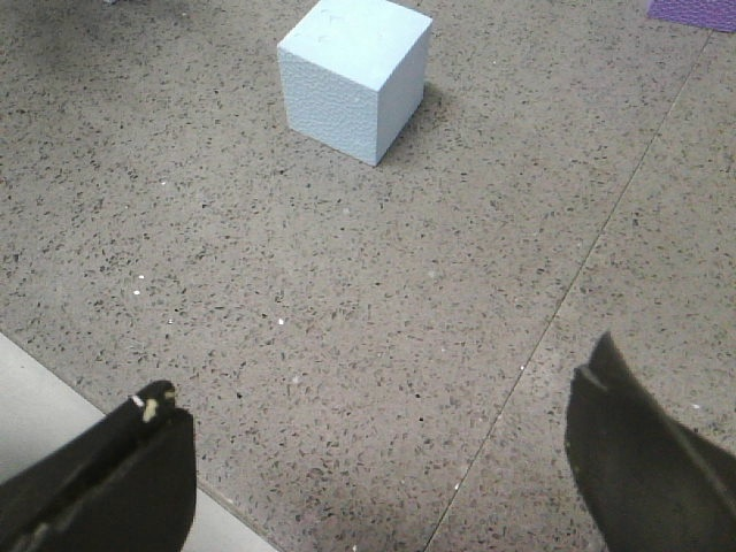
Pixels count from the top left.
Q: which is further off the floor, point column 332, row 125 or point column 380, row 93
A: point column 380, row 93
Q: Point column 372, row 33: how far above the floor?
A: approximately 6 centimetres
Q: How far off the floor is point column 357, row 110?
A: approximately 4 centimetres
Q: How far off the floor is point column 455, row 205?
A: approximately 0 centimetres
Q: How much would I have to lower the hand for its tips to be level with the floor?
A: approximately 13 centimetres
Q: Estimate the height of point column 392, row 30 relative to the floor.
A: approximately 6 centimetres
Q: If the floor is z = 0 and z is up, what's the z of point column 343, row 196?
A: approximately 0 centimetres
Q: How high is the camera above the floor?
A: approximately 25 centimetres
